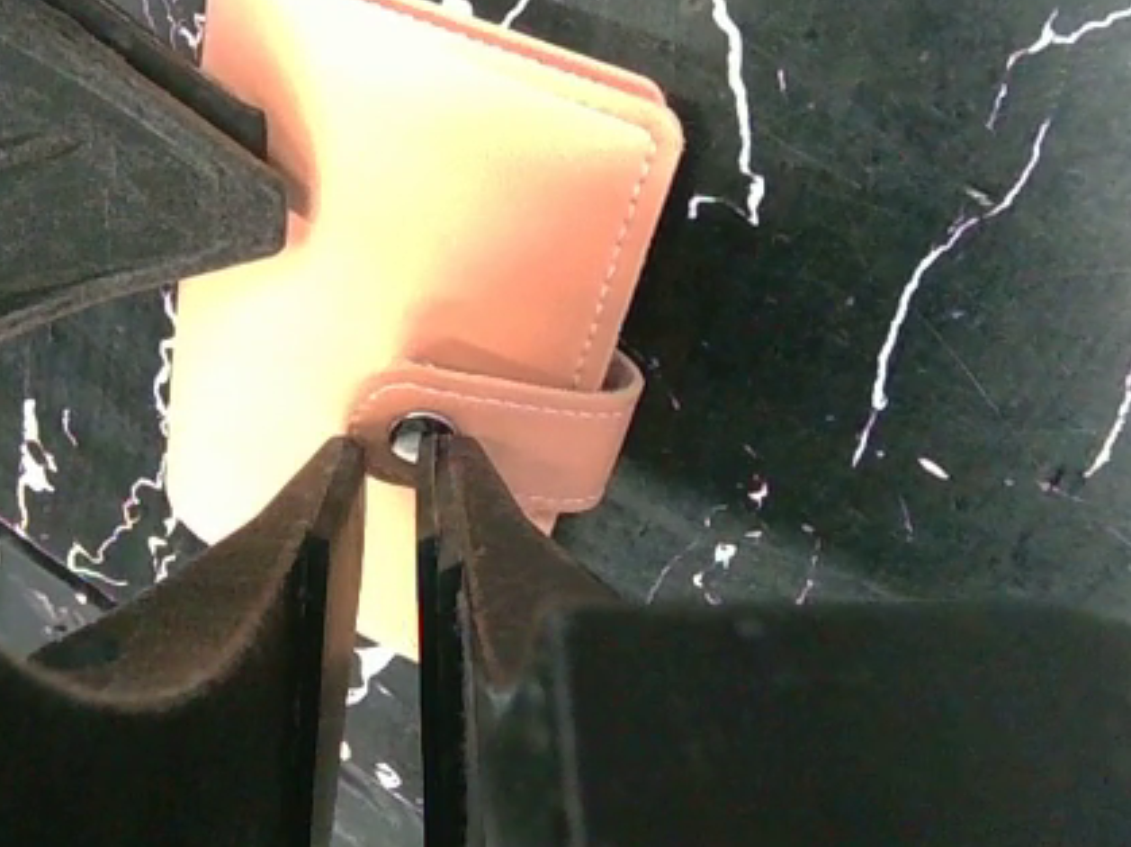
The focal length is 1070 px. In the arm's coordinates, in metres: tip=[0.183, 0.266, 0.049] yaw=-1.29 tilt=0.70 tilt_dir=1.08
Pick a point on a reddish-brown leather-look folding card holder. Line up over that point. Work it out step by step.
Reddish-brown leather-look folding card holder: pixel (479, 173)
Going straight down, the gripper lands at: (406, 439)
Offset right in the picture ≈ 0.005 m
Offset up in the picture ≈ 0.037 m
Picture right, in the arm's axes = (cos(yaw), sin(yaw)) = (cos(-1.29), sin(-1.29)) = (0.277, -0.961)
Picture up, in the arm's axes = (-sin(yaw), cos(yaw)) = (0.961, 0.277)
Move = offset right * picture right + offset up * picture up = 0.005 * (0.277, -0.961) + 0.037 * (0.961, 0.277) = (0.037, 0.005) m
Goal = tip + move = (0.183, 0.266) + (0.037, 0.005) = (0.220, 0.271) m
Distance to move = sqrt(0.037^2 + 0.005^2) = 0.037 m
Lined up before moving (within 0.02 m)? 0.037 >= 0.02, so no
